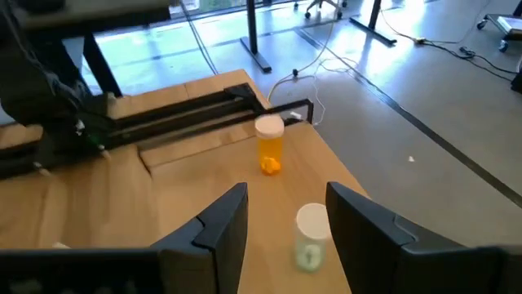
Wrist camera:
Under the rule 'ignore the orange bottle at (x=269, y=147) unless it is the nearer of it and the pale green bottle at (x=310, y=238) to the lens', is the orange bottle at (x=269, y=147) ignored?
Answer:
Yes.
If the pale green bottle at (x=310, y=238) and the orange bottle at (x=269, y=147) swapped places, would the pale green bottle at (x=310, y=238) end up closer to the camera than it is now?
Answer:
No.
